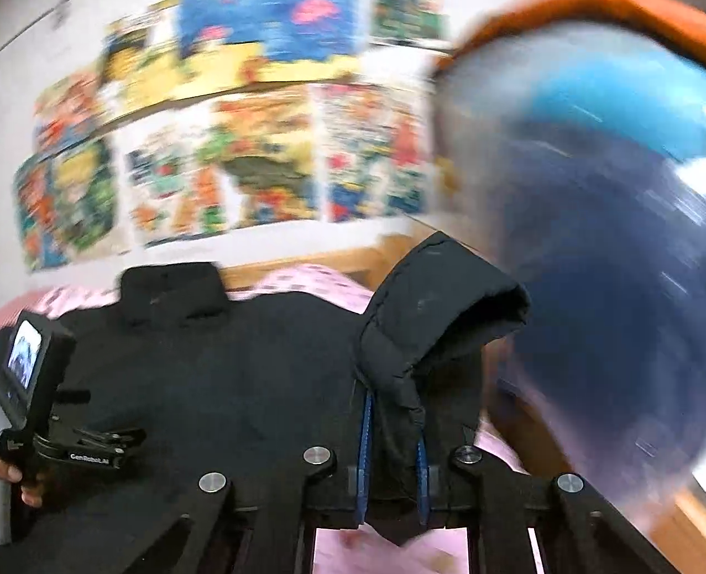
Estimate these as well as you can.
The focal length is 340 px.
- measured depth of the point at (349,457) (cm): 8
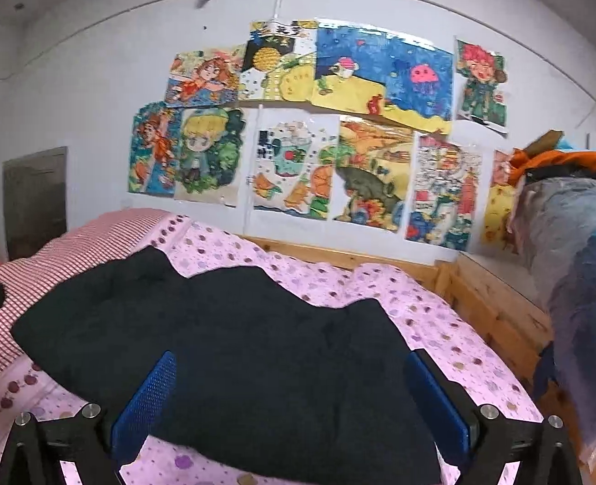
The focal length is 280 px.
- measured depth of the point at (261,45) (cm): 82
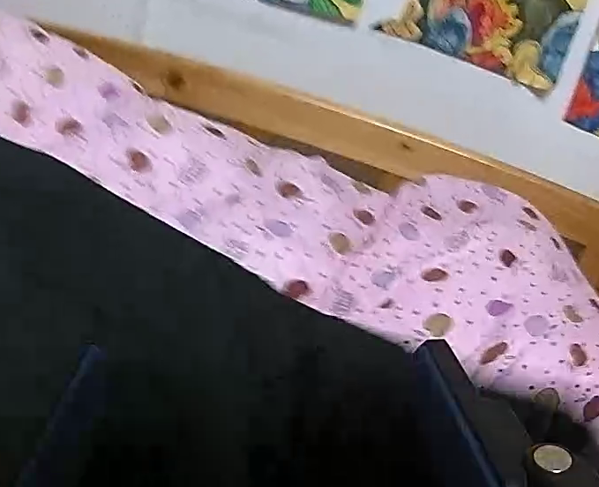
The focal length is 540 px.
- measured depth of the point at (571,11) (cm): 54
